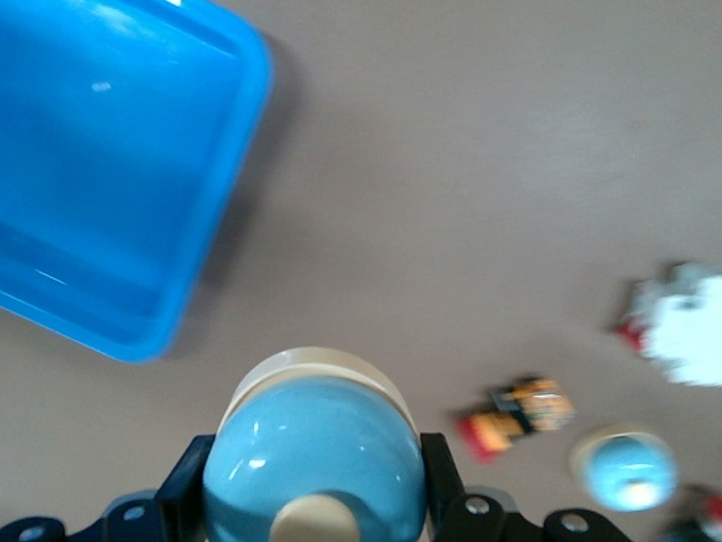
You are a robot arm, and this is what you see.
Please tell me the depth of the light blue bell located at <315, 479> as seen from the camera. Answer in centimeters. 11.7cm.
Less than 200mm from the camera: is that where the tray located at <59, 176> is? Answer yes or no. No.
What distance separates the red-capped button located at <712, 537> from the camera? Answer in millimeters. 392mm.
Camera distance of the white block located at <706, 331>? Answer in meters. 0.343m.
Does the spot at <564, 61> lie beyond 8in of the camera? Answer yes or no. Yes.
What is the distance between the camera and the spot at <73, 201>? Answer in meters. 0.383m.
